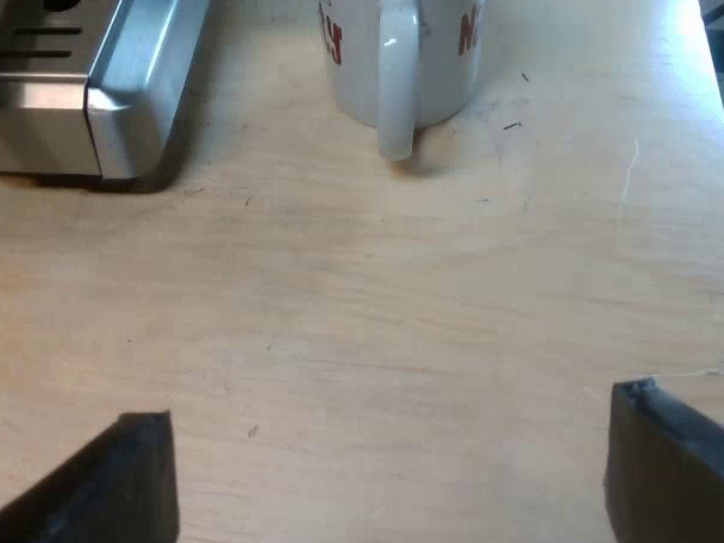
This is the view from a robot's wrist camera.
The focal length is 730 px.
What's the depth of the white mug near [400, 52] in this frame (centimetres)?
29.9 cm
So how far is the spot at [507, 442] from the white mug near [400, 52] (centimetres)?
16.1 cm
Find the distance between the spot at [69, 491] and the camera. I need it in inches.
3.2 in
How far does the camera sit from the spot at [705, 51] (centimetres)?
39.8 cm
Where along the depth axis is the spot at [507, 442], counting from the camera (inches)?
11.0 in
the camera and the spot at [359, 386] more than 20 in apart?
no
